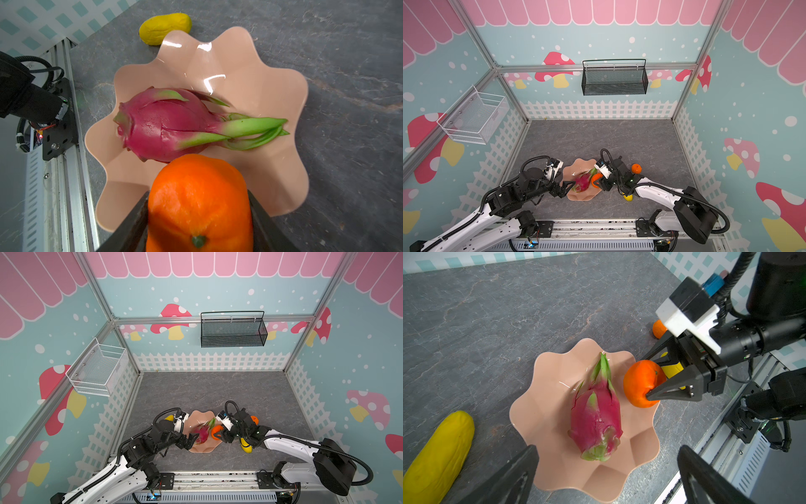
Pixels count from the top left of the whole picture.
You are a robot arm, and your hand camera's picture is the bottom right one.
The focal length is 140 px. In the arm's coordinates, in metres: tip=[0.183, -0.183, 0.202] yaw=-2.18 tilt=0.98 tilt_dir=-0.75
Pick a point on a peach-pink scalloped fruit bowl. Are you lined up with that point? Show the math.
Peach-pink scalloped fruit bowl: at (553, 405)
Going straight down, the gripper lands at: (588, 456)
Error right in the picture ≈ -0.065 m
Error up in the picture ≈ 0.081 m
Picture right, in the arm's axes = (cos(yaw), sin(yaw)) = (cos(-2.18), sin(-2.18)) = (-0.572, -0.820)
Picture up, in the arm's axes = (-sin(yaw), cos(yaw)) = (0.820, -0.572)
Move = error right × picture right + error up × picture up = -0.065 × (-0.572, -0.820) + 0.081 × (0.820, -0.572) = (0.104, 0.007) m
Target = tip + move = (0.183, -0.183) + (0.104, 0.007) = (0.287, -0.176) m
Length of the move = √(0.104² + 0.007²) = 0.104 m
Lined up (within 0.02 m)? 0.104 ≥ 0.02, so no
